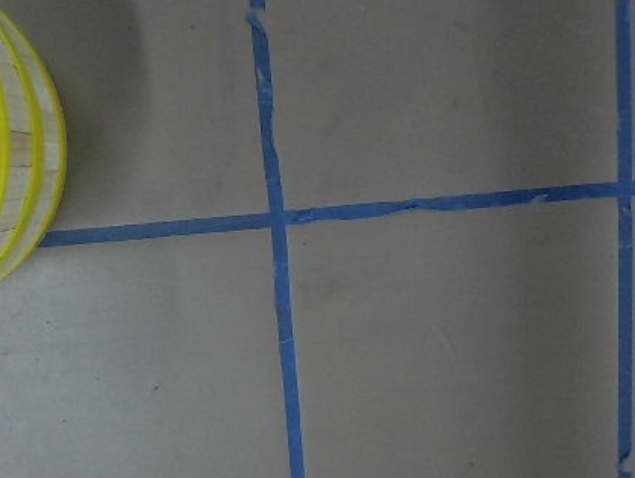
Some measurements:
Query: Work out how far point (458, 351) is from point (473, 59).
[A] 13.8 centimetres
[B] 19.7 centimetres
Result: B
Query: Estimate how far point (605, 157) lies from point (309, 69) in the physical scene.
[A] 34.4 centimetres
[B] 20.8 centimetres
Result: B
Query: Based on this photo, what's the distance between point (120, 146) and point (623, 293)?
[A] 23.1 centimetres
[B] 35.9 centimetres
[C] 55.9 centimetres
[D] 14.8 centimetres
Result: B
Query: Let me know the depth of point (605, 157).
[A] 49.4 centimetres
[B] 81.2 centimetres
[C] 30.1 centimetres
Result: A
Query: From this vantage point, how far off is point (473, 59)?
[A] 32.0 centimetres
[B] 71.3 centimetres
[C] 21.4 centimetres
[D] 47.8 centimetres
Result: D
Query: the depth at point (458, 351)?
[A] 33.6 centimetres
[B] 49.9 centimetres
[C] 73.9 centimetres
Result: B
